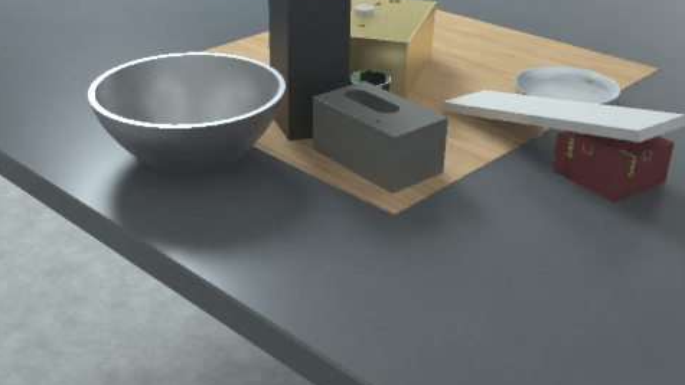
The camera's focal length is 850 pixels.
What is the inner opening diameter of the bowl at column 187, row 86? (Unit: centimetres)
~15.9 centimeters

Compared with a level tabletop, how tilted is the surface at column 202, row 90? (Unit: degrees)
~56 degrees

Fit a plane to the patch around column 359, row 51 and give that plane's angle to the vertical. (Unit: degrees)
~0 degrees

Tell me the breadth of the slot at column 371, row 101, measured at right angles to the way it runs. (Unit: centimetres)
~2.2 centimeters

